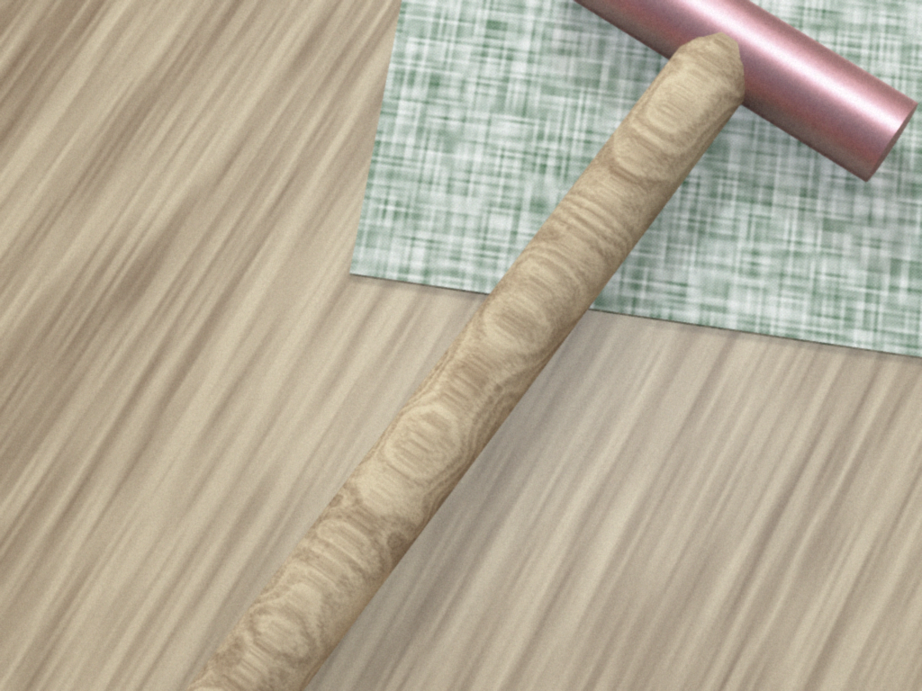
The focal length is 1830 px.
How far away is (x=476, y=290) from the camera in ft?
1.738

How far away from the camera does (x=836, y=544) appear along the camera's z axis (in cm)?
50.6

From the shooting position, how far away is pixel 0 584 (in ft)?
1.647

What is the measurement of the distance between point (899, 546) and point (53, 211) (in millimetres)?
262

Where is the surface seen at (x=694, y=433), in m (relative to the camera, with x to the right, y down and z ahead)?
(0.066, 0.025, 0.517)

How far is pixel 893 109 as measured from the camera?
20.48 inches

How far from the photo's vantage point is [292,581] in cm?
47.6

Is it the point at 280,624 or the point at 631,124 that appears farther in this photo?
the point at 631,124

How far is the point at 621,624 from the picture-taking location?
0.498 meters

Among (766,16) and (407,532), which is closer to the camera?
(407,532)

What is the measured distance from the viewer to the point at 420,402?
49.4 cm

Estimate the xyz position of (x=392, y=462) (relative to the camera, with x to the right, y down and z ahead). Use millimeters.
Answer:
(-18, 31, 486)

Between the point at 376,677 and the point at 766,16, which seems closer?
the point at 376,677

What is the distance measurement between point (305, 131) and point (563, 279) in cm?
9.9

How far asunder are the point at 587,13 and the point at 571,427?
0.133 metres

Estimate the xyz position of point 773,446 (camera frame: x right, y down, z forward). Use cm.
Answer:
(8.8, 2.9, 51.6)

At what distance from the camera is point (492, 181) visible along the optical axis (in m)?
0.542

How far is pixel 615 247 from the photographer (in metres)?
0.512

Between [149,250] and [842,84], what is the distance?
0.676ft

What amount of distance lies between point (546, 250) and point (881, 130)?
0.336 feet

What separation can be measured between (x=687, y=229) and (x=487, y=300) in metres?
0.069
